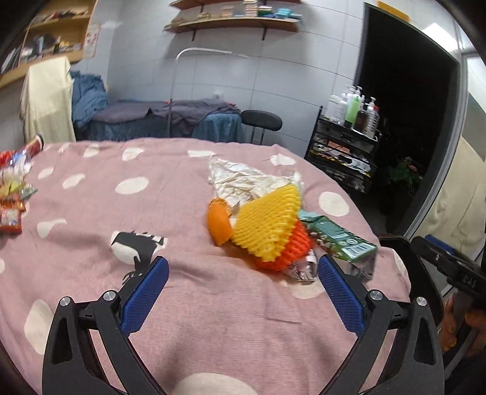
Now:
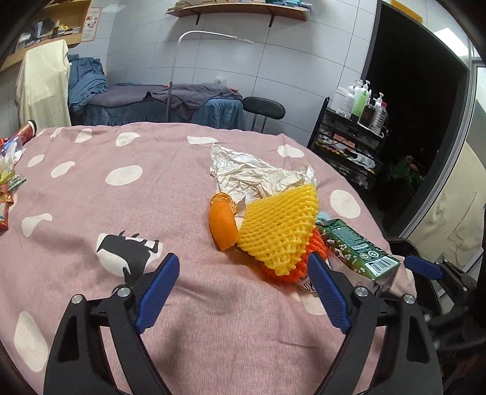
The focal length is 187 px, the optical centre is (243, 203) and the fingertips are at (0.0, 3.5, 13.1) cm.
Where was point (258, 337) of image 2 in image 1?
[247, 314]
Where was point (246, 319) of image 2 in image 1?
[236, 298]
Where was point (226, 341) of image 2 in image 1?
[219, 316]
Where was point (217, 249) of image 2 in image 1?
[214, 244]
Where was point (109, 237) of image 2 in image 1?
[121, 234]
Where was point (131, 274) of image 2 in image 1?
[141, 261]
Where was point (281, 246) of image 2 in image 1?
[266, 236]
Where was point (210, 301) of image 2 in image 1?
[206, 283]
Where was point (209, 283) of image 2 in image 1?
[205, 268]
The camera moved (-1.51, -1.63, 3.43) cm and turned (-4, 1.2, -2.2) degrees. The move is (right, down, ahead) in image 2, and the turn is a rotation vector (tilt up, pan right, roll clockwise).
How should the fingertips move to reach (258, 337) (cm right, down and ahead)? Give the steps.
Same point in image 1: (247, 314)
Lens distortion: too large to triangulate
Estimated depth ≈ 11.8 cm
Right of the camera ≈ 1.1 cm
Down from the camera ≈ 10.4 cm
Offset = (right, down, depth) − fingertips = (1.1, 10.4, 11.8) − (0.0, 3.5, 13.1) = (1.1, 6.9, -1.3) cm
Would closing now pinch that exact spot? no
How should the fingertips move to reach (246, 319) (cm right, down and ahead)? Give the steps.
Same point in image 1: (236, 298)
Lens distortion: too large to triangulate
Estimated depth ≈ 13.0 cm
Right of the camera ≈ 0.2 cm
Down from the camera ≈ 9.3 cm
Offset = (right, down, depth) − fingertips = (0.2, 9.3, 13.0) − (0.0, 3.5, 13.1) = (0.2, 5.8, -0.1) cm
Would closing now pinch that exact spot? no
